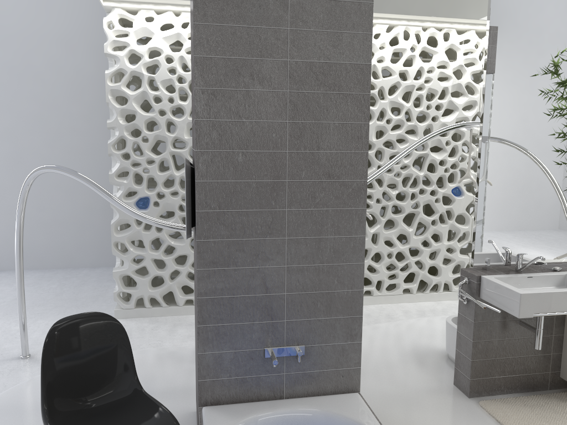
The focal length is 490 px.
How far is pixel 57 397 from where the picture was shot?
2267 mm

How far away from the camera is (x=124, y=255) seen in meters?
5.05

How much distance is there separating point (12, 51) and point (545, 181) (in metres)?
6.63

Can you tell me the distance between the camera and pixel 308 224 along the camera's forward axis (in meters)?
2.29

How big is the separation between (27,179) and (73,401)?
85.5 inches

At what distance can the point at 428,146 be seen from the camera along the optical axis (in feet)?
18.2

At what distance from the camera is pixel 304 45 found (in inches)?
85.5

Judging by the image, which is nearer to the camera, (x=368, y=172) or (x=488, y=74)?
(x=488, y=74)

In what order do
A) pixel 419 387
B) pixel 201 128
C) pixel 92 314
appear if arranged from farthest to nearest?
1. pixel 419 387
2. pixel 92 314
3. pixel 201 128

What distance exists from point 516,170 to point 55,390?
300 centimetres

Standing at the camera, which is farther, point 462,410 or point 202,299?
point 462,410

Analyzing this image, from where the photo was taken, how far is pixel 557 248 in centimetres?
342

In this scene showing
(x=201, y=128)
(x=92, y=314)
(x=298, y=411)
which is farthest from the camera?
(x=92, y=314)

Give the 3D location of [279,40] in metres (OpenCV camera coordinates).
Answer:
(-0.02, -0.75, 2.15)

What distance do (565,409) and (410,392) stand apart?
959 millimetres

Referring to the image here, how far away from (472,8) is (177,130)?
3.25m

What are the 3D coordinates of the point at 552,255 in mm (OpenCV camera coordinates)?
(1876, 299, 3420)

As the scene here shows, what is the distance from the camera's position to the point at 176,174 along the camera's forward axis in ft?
16.6

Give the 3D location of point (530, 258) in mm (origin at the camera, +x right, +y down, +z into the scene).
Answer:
(1701, 315, 3387)

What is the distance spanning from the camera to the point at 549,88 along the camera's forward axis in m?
3.23

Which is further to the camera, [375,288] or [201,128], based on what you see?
[375,288]

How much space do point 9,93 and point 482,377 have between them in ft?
21.8

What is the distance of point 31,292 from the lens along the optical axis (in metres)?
5.99
